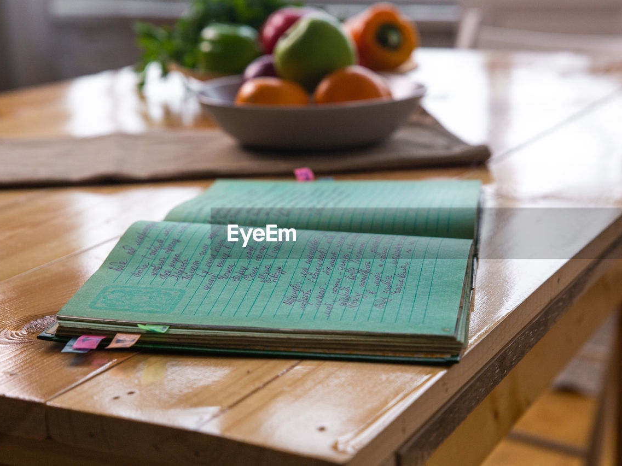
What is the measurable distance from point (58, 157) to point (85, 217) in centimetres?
24

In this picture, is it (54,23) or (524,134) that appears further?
(54,23)

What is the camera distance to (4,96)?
4.50 ft

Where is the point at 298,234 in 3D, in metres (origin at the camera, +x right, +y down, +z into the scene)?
(-0.01, 0.00, 0.52)

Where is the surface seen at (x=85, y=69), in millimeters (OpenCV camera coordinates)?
(-1155, -839, 3572)

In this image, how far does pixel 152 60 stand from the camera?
4.02 feet

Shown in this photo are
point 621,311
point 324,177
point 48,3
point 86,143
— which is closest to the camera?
point 324,177

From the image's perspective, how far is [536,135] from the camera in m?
0.93

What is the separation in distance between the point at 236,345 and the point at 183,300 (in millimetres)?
57

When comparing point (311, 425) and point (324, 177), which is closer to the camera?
point (311, 425)

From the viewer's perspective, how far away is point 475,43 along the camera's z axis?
1859 mm

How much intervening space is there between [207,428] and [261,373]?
0.06 m

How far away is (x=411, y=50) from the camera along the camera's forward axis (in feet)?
3.92

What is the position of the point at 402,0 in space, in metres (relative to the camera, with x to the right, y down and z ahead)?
(0.39, -1.00, 2.98)

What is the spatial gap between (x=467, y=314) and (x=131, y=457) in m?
0.21

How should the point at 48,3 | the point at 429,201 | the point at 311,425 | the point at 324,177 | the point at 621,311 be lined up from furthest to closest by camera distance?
the point at 48,3, the point at 621,311, the point at 324,177, the point at 429,201, the point at 311,425

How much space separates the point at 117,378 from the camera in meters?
0.38

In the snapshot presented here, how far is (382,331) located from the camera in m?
0.39

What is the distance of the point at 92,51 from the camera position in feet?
11.6

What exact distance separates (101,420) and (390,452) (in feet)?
0.47

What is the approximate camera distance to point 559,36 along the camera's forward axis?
2.14m

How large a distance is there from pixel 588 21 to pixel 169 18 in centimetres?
190

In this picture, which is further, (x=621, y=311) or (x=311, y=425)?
(x=621, y=311)
